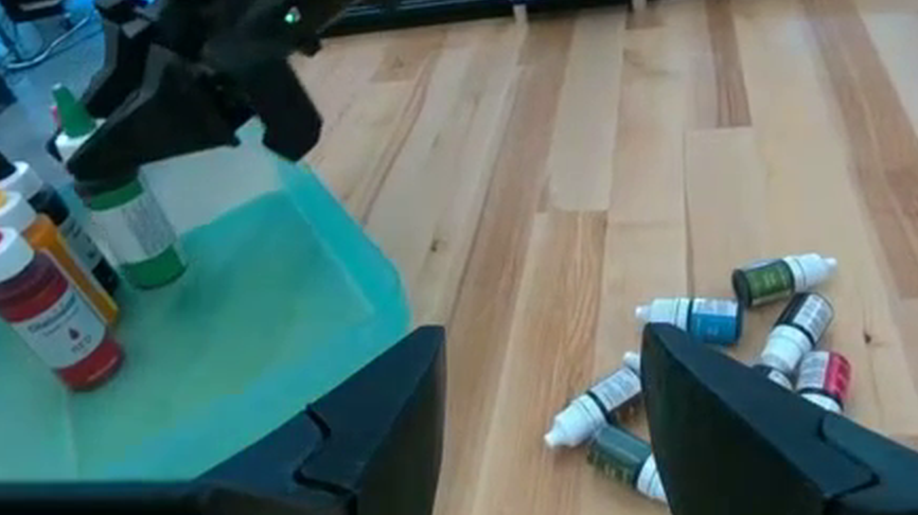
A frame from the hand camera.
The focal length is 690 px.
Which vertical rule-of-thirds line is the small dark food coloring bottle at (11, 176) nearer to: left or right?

left

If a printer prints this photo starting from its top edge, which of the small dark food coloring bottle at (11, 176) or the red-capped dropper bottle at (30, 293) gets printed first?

the small dark food coloring bottle

